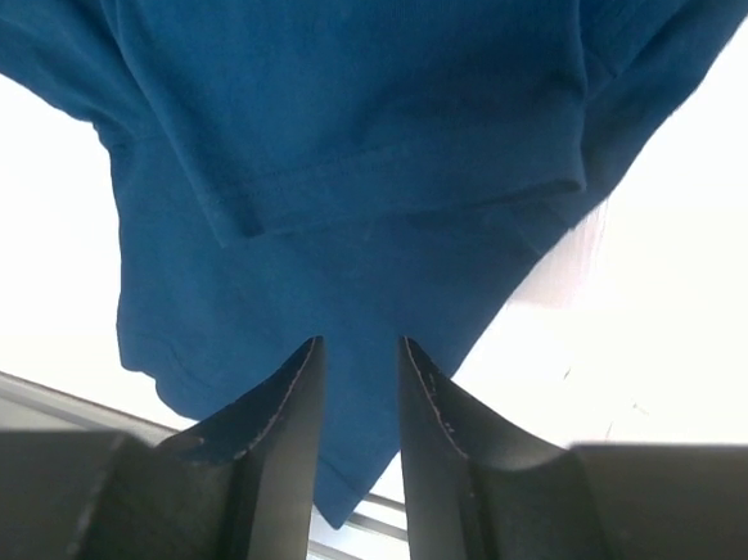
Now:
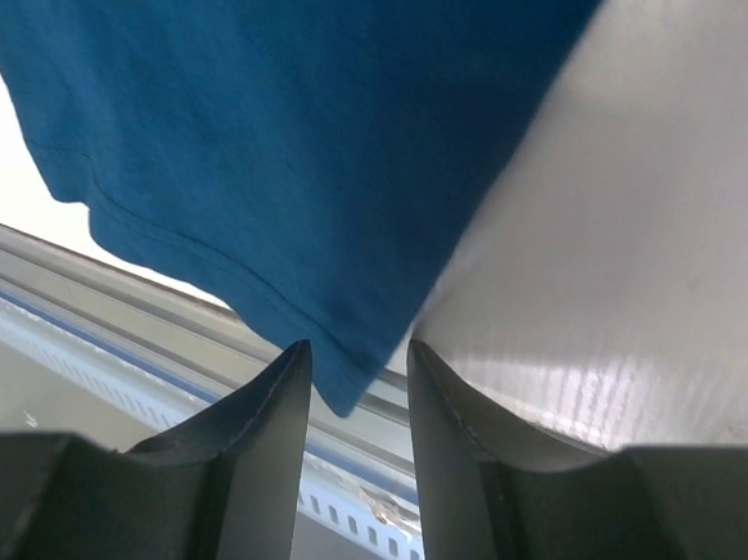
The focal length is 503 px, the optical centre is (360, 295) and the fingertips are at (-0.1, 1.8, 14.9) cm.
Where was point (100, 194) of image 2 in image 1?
[182, 371]
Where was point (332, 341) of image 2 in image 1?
[334, 472]
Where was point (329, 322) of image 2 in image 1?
[334, 459]
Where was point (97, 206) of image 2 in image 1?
[172, 377]
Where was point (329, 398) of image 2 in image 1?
[327, 514]
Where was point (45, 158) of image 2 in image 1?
[130, 341]
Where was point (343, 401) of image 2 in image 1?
[338, 514]
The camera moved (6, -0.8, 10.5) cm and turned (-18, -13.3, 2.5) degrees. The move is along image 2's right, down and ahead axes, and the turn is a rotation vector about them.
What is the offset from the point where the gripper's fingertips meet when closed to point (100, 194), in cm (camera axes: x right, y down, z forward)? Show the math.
In image 1: (182, 371)
Lens distortion: small
Corrected for the turn = (182, 371) rotated by (18, 13.3, -2.5) degrees = (306, 216)
Disparity in x = 306 - 100 = 206 px
Pixels from centre = 306 - 360 = -54 px
Depth = (focal length × move right - pixels from centre × move ahead) / disparity = (503 × 6 - (-54) × 10.5) / 206 = (3018 - (-567)) / 206 = 3585 / 206 = 17.4 cm
Right of the camera = (x - centre x) × depth / focal length = (100 - 360) × 17.4 / 503 = -9.0 cm
Down from the camera = (y - centre y) × depth / focal length = (194 - 295) × 17.4 / 503 = -3.5 cm
From the fingertips = (right, down, depth) - fingertips = (-9.0, -3.5, 17.4) - (-0.1, 1.8, 14.9) = (-8.9, -5.3, 2.5) cm
Would closing now pinch that exact spot? no
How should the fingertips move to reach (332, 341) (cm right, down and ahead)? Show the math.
In image 1: (334, 472)
Lens distortion: small
Corrected for the turn = (334, 472) rotated by (18, 13.3, -2.5) degrees = (455, 306)
Disparity in x = 455 - 332 = 123 px
Pixels from centre = 455 - 360 = 95 px
Depth = (focal length × move right - pixels from centre × move ahead) / disparity = (503 × 6 - 95 × 10.5) / 123 = (3018 - 997.5) / 123 = 2020.5 / 123 = 16.4 cm
Right of the camera = (x - centre x) × depth / focal length = (332 - 360) × 16.4 / 503 = -0.9 cm
Down from the camera = (y - centre y) × depth / focal length = (341 - 295) × 16.4 / 503 = 1.5 cm
From the fingertips = (right, down, depth) - fingertips = (-0.9, 1.5, 16.4) - (-0.1, 1.8, 14.9) = (-0.8, -0.3, 1.5) cm
Would closing now pinch that exact spot? maybe
